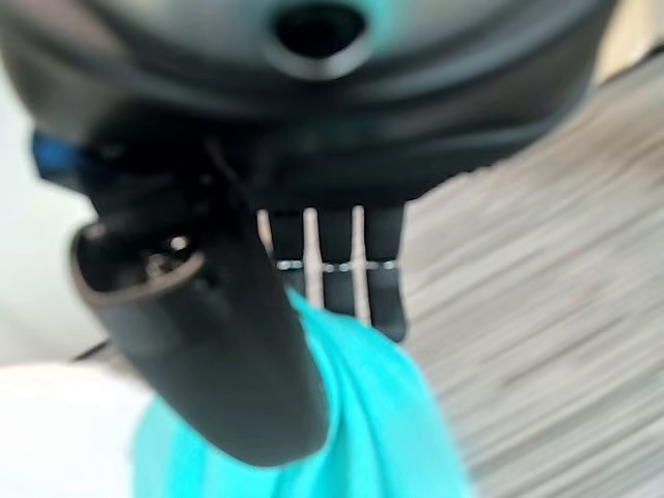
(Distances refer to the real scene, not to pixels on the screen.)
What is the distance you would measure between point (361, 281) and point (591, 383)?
2.395 feet

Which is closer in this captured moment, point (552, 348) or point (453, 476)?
point (453, 476)

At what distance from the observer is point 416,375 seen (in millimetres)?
120

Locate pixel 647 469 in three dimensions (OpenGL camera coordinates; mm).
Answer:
(517, -341, -493)

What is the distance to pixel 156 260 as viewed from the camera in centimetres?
7.0

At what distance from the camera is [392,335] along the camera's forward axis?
0.136m

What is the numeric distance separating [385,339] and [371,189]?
7.0cm

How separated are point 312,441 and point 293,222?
81mm

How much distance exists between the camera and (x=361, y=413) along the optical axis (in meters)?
0.100

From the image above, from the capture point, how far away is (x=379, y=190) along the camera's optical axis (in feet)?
0.252

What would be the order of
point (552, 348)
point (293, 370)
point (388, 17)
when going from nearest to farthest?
1. point (388, 17)
2. point (293, 370)
3. point (552, 348)

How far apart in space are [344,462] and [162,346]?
6.7 centimetres

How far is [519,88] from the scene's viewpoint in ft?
0.192

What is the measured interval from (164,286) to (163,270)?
1.0 centimetres

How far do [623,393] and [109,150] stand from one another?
0.840 meters

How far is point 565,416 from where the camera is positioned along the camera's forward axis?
23.95 inches

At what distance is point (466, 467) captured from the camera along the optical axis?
63.1cm

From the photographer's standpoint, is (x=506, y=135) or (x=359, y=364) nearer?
(x=506, y=135)

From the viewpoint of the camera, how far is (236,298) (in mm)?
65

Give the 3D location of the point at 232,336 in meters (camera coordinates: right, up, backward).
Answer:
(-0.020, -0.016, -0.065)

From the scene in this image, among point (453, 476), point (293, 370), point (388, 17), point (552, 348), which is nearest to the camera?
point (388, 17)

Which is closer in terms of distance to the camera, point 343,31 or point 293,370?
point 343,31

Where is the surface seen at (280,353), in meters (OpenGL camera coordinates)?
(-0.012, -0.022, -0.073)
